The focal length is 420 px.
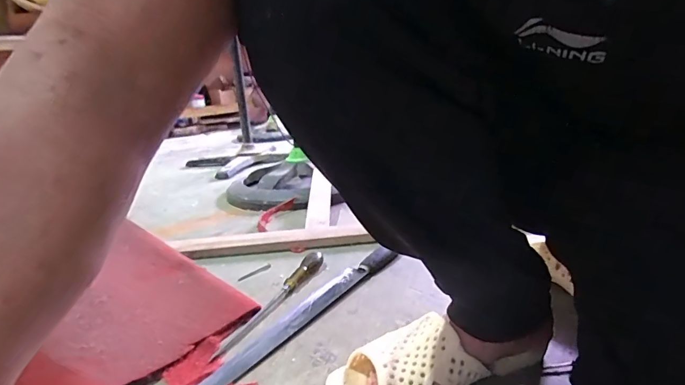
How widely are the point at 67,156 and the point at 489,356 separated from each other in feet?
1.29

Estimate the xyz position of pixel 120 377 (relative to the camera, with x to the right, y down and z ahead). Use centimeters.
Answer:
(-25.4, 21.3, 48.2)

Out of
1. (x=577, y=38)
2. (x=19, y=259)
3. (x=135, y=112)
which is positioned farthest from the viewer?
(x=135, y=112)

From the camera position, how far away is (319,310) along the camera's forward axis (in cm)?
61.1

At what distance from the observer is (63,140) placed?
214 mm

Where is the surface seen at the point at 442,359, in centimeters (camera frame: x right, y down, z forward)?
(10.0, 16.6, 40.4)

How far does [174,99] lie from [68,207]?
0.09m

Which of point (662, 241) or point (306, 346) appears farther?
point (306, 346)

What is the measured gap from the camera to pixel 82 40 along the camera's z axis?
0.22 m

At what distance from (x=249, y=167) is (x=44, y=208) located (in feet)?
4.83

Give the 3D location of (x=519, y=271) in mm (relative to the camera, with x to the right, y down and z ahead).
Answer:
(171, 77, 391)

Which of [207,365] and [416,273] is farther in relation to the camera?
[416,273]

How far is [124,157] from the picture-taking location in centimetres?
23.9

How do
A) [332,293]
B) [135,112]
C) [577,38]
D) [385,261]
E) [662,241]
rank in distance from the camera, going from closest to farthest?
[577,38] → [135,112] → [662,241] → [332,293] → [385,261]

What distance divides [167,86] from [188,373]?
39.4 cm

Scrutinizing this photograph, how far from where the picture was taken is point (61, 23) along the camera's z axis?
22.1 centimetres

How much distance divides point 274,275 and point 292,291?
3.10 inches

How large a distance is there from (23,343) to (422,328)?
351 millimetres

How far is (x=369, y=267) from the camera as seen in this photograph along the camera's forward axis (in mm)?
709

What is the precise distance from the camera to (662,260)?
0.28 metres

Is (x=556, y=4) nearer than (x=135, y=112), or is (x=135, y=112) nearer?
(x=135, y=112)

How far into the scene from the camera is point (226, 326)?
587 millimetres

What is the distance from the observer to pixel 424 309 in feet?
1.95
